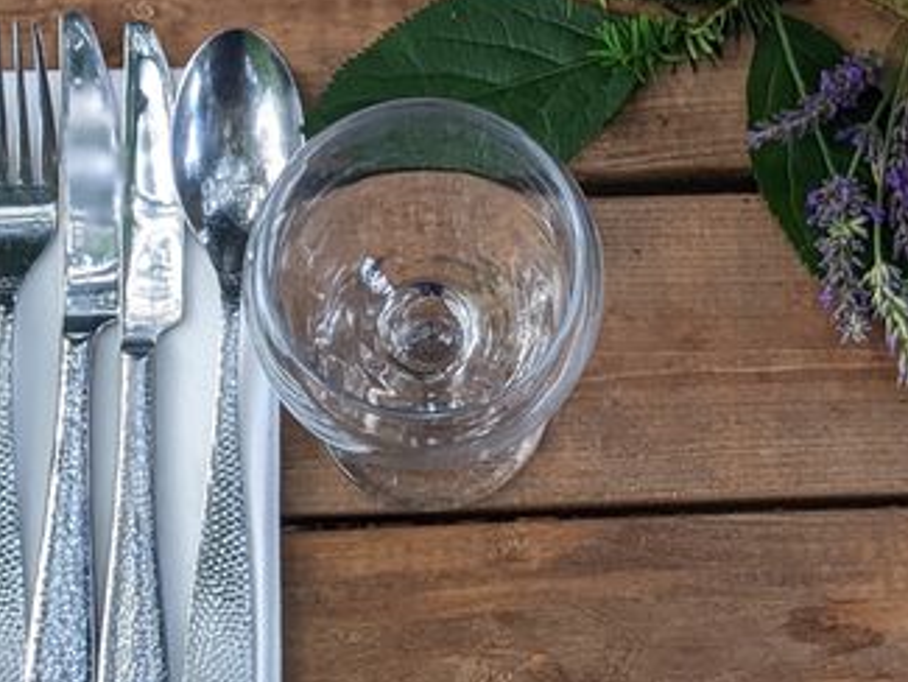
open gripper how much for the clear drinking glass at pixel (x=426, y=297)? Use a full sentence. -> The real-world width of the clear drinking glass at pixel (x=426, y=297) is close to 100 millimetres.
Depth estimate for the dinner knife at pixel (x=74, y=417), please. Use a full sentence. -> The z-distance from the camera to the dinner knife at pixel (x=74, y=417) is 882 millimetres.
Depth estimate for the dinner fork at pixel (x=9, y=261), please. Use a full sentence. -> From the look of it, the dinner fork at pixel (x=9, y=261) is 902 millimetres from the camera.
